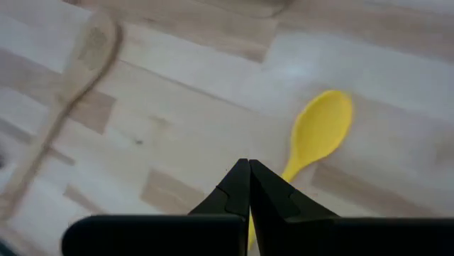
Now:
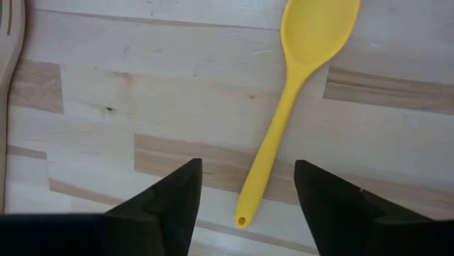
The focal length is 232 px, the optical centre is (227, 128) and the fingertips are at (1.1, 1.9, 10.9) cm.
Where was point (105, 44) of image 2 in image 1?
[155, 95]
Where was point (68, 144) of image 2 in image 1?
[95, 160]
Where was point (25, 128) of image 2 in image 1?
[69, 137]
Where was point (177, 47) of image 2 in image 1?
[208, 113]
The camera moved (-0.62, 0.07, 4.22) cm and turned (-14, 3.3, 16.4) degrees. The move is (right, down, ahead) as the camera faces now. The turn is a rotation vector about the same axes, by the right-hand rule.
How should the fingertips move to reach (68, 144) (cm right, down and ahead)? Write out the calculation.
Same point in image 1: (95, 160)
Lens distortion: small
With the camera's turn undone = (95, 160) rotated by (14, -3.3, -16.4) degrees = (87, 142)
Shift in x = 87 - 68 = 19 px
Pixels from centre = 87 - 227 = -140 px
Depth = (focal length * move right - pixels from centre * move ahead) / shift = (232 * (-0.62) - (-140) * 4.22) / 19 = (-143.84 - (-590.8)) / 19 = 446.96 / 19 = 23.5 cm
Right of the camera: about -16.3 cm
Down from the camera: about 1.6 cm
From the fingertips = (right, down, depth) - fingertips = (-16.3, 1.6, 23.5) - (1.1, 1.9, 10.9) = (-17.4, -0.3, 12.6) cm
Between the fingers? no
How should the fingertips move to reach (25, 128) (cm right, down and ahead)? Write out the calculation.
Same point in image 1: (69, 137)
Lens distortion: small
With the camera's turn undone = (69, 137) rotated by (14, -3.3, -16.4) degrees = (51, 128)
Shift in x = 51 - 25 = 26 px
Pixels from centre = 51 - 227 = -176 px
Depth = (focal length * move right - pixels from centre * move ahead) / shift = (232 * (-0.62) - (-176) * 4.22) / 26 = (-143.84 - (-742.72)) / 26 = 598.88 / 26 = 23.0 cm
Right of the camera: about -20.3 cm
Down from the camera: about -0.1 cm
From the fingertips = (right, down, depth) - fingertips = (-20.3, -0.1, 23.0) - (1.1, 1.9, 10.9) = (-21.4, -2.0, 12.1) cm
Between the fingers? no
